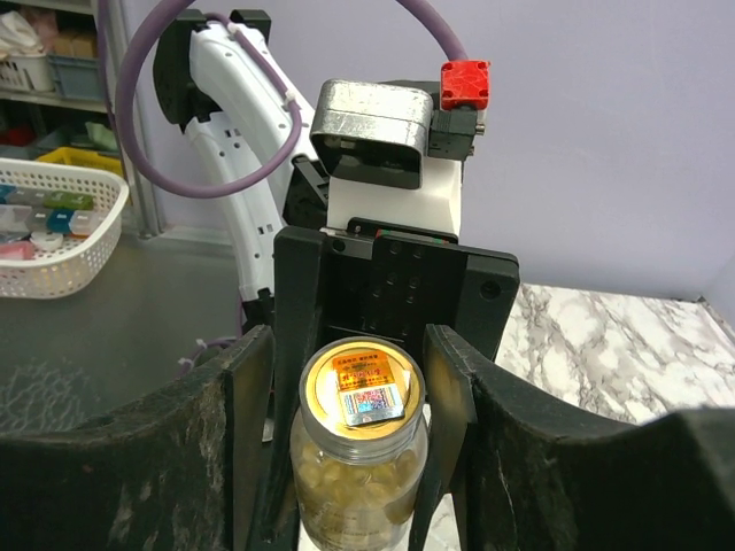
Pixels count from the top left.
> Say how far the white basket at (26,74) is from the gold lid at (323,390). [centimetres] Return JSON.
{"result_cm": 234.7}
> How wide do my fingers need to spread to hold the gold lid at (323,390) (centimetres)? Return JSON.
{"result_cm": 3.8}
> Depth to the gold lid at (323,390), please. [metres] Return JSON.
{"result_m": 0.140}
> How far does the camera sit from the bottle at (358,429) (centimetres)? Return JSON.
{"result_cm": 13.1}
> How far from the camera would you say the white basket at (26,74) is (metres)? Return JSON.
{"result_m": 1.825}
